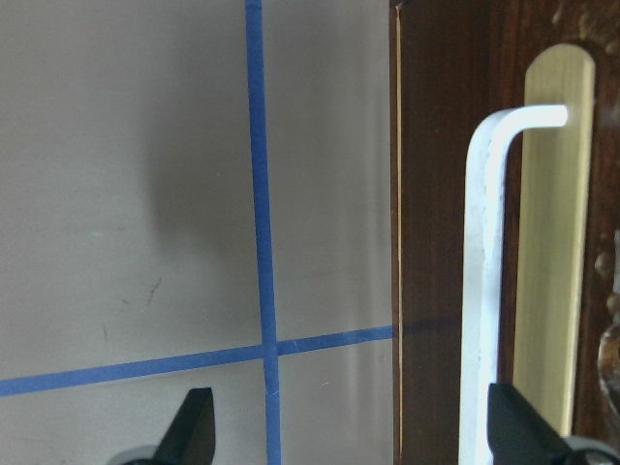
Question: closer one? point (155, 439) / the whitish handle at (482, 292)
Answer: The whitish handle at (482, 292).

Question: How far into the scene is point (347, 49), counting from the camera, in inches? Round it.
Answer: About 11 inches.

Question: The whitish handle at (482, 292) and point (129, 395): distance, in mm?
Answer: About 231 millimetres.

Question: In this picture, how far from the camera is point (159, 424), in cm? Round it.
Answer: About 29 centimetres.

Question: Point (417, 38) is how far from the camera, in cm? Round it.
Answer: About 26 centimetres.

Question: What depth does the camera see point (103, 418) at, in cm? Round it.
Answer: About 28 centimetres.

